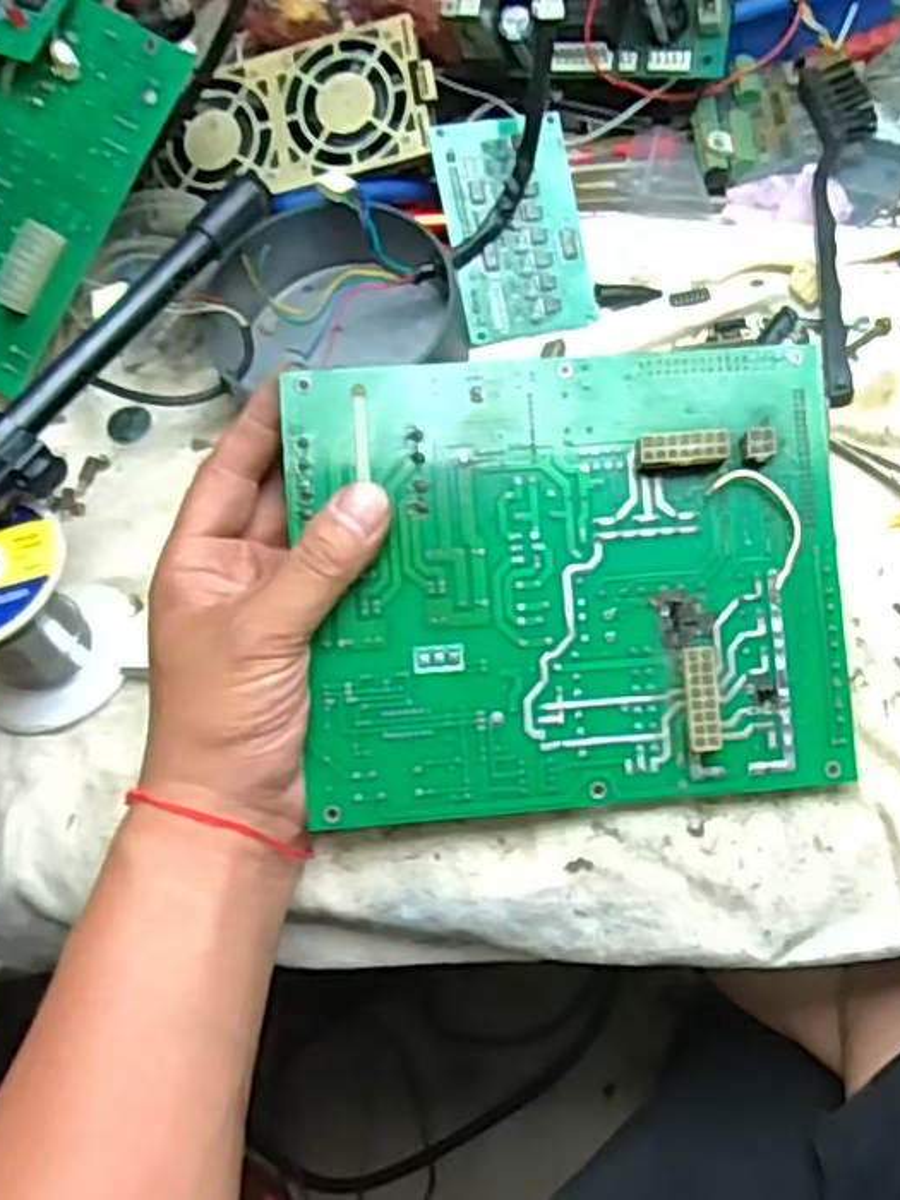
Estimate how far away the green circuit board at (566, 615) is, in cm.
34.7
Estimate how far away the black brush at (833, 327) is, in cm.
45.4
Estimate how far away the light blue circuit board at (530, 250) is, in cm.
45.2
